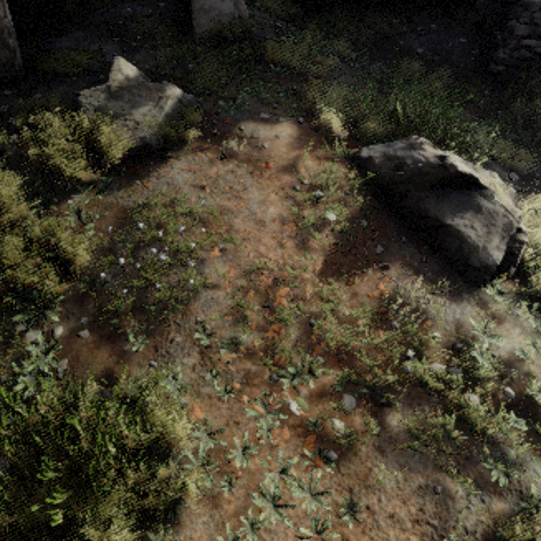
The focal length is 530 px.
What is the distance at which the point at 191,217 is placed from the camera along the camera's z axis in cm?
489

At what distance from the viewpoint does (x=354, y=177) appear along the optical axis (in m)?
5.51

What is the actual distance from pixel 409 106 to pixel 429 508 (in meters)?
4.07

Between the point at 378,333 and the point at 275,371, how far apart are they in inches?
35.6

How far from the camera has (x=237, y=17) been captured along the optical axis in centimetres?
743

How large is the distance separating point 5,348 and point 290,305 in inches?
91.0

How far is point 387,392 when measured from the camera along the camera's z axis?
4.06m

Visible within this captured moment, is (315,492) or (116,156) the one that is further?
(116,156)

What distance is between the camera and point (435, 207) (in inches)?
192

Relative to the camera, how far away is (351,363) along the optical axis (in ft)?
13.7

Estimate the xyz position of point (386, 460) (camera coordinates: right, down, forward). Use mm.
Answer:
(768, 1273, 3765)

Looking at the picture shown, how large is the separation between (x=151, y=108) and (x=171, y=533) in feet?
13.6

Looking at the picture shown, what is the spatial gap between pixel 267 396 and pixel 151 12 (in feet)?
19.9

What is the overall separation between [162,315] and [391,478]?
205cm

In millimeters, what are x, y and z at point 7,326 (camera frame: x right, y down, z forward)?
(-2153, 448, 4209)

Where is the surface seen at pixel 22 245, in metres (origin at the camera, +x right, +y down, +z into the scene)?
(-2.21, -0.23, 4.54)

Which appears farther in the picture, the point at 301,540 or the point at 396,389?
the point at 396,389

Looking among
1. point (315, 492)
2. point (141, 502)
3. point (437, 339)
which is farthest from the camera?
point (437, 339)

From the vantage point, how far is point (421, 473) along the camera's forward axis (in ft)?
12.2

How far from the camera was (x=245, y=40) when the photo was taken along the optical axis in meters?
7.23

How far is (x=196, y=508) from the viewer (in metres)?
3.50

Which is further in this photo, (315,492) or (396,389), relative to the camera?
(396,389)

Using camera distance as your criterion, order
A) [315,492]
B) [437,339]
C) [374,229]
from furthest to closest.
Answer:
[374,229]
[437,339]
[315,492]
